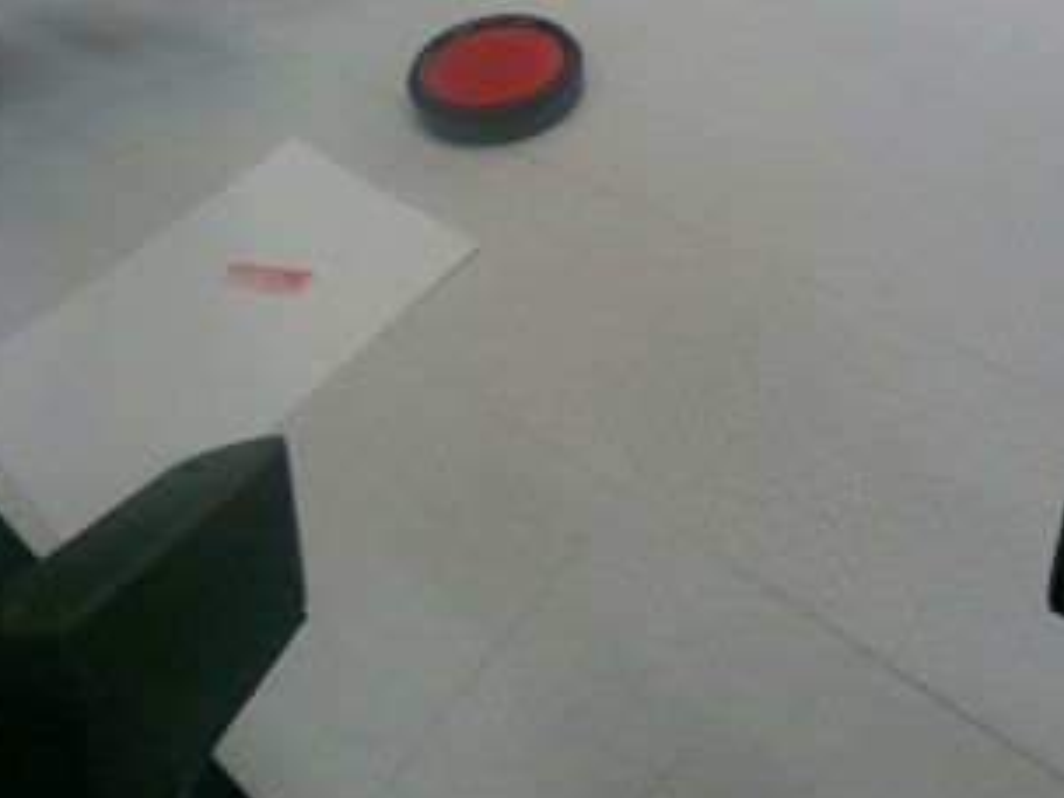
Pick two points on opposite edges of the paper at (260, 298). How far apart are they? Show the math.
Physical size ≈ 14.5 cm
Edge pixels: (11, 473), (396, 204)
Size in pixels = √((396 - 11)² + (473 - 204)²) = 470 px
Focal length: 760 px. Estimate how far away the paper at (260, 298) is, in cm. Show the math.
Depth = focal length · physical size / size in pixels = 760 · 14.5 / 470 = 23.4 cm
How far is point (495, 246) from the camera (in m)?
0.256
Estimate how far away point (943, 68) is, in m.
0.287
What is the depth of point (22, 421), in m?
0.234
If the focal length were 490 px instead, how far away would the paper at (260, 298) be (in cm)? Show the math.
Depth = focal length · physical size / size in pixels = 490 · 14.5 / 470 = 15.1 cm
